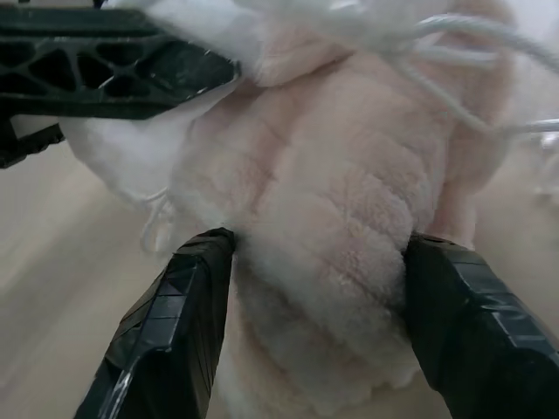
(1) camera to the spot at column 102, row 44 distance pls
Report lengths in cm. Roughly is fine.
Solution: roughly 8 cm
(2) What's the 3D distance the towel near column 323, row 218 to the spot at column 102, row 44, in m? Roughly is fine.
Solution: roughly 0.07 m
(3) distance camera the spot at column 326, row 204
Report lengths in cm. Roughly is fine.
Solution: roughly 8 cm
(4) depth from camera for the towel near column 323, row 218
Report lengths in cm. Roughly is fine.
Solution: roughly 8 cm
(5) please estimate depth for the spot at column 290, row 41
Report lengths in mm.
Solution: roughly 81 mm
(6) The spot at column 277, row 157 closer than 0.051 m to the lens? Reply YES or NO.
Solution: NO
